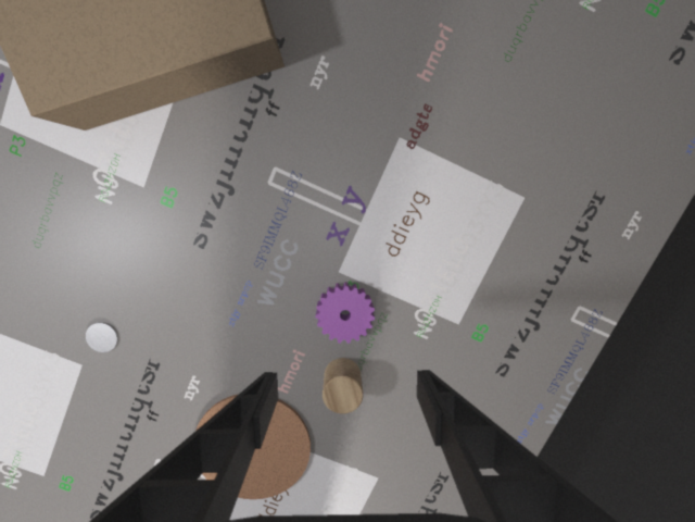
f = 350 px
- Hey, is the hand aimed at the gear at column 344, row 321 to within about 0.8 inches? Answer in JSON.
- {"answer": true}
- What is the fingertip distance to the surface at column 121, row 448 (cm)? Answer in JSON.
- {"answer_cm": 25.3}
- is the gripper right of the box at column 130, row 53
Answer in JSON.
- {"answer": true}
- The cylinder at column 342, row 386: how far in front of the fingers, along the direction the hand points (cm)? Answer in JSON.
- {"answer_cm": 9.5}
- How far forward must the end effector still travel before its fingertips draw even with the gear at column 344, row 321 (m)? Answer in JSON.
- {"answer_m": 0.111}
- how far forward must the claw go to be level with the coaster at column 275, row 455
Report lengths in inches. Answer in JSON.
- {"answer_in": 4.8}
